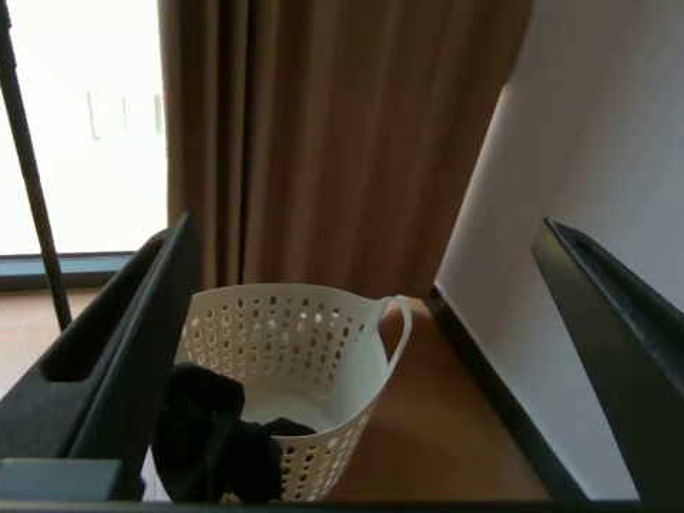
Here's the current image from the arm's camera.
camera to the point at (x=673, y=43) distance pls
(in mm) 776 millimetres
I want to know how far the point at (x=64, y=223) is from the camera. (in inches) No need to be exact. 52 inches
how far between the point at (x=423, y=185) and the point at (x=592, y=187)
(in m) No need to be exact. 0.44 metres
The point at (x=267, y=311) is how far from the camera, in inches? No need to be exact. 39 inches
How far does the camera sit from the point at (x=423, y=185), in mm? 1268 millimetres
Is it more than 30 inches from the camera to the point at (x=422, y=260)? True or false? true
